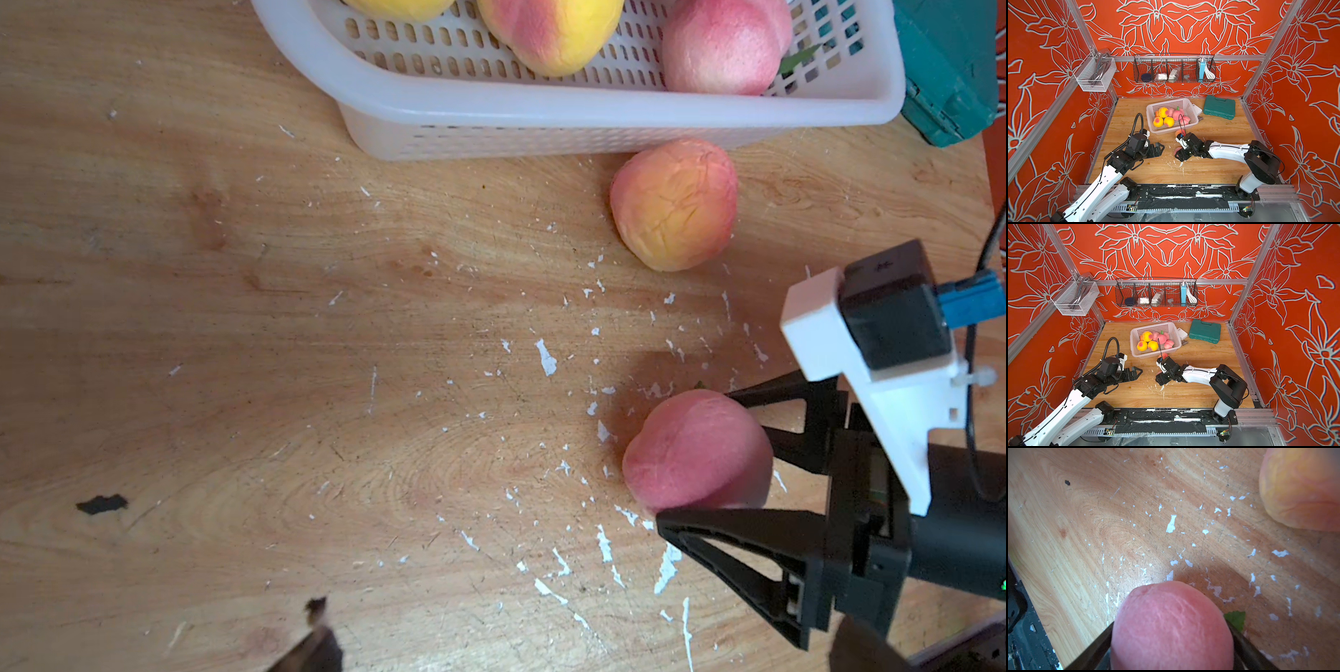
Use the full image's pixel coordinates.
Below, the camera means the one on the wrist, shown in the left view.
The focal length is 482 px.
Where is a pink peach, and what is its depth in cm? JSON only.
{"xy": [698, 453], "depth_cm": 23.3}
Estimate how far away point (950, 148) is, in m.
0.56
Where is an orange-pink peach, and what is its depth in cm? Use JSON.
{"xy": [674, 206], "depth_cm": 25.7}
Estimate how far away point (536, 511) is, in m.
0.26
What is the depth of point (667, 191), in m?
0.26
